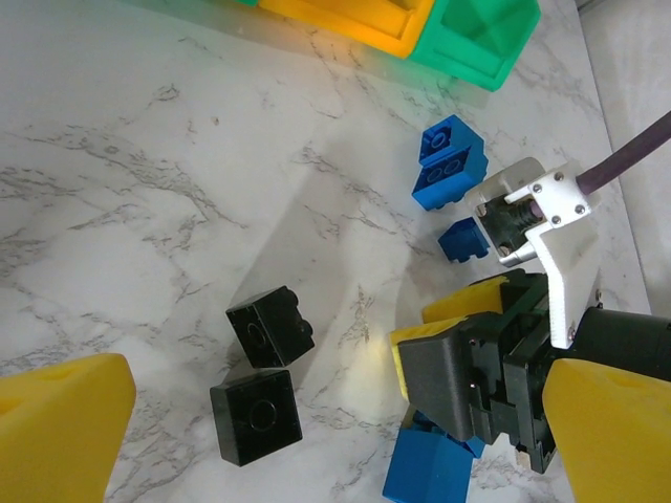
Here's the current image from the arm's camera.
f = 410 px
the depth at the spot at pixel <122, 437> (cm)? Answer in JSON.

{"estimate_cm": 9.3}

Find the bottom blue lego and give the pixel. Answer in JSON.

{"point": [429, 475]}

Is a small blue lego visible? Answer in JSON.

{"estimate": true}

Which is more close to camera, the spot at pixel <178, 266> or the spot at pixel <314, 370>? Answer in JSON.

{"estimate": "spot at pixel <178, 266>"}

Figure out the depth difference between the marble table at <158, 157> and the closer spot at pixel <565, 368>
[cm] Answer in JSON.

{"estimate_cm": 11.2}

